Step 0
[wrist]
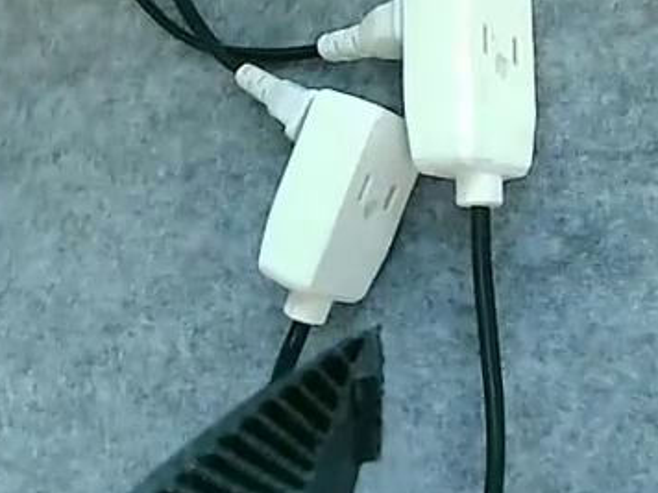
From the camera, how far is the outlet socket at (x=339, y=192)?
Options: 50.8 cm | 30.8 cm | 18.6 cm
18.6 cm
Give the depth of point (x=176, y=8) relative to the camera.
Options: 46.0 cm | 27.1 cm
27.1 cm
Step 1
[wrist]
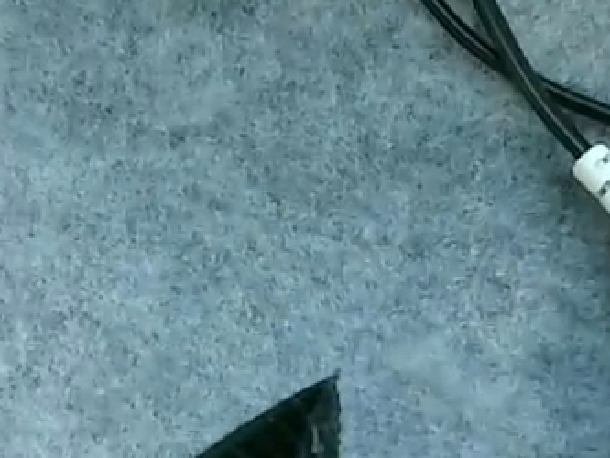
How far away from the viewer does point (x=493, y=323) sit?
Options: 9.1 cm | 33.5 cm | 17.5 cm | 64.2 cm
17.5 cm
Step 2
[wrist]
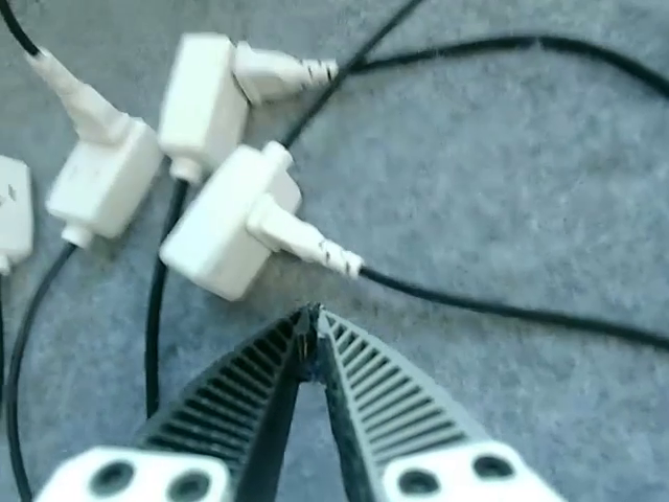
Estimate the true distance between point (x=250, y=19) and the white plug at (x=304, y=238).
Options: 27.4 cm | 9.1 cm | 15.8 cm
15.8 cm
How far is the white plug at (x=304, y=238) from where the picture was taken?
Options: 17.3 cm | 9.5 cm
17.3 cm
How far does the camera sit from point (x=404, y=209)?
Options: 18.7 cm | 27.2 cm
18.7 cm
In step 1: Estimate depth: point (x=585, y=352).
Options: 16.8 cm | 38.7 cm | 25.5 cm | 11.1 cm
16.8 cm
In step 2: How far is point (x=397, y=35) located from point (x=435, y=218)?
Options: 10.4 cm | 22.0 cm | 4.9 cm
10.4 cm
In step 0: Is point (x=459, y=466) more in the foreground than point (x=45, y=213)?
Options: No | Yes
Yes
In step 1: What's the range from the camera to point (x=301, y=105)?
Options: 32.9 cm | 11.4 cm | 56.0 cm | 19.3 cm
19.3 cm
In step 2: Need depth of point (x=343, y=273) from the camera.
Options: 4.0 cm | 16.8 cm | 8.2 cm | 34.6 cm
16.8 cm
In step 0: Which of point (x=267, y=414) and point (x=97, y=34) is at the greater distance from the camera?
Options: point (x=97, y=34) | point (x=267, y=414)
point (x=97, y=34)
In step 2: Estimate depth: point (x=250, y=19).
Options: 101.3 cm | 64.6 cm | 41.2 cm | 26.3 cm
26.3 cm
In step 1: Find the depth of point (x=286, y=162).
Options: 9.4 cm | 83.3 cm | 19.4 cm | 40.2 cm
19.4 cm
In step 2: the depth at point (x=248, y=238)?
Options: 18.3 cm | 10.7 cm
18.3 cm
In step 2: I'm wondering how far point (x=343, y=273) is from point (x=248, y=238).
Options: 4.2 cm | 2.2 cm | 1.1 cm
4.2 cm
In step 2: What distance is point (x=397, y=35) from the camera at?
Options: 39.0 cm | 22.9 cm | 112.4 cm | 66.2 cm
22.9 cm
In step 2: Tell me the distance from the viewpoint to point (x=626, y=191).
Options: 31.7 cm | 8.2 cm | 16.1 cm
16.1 cm
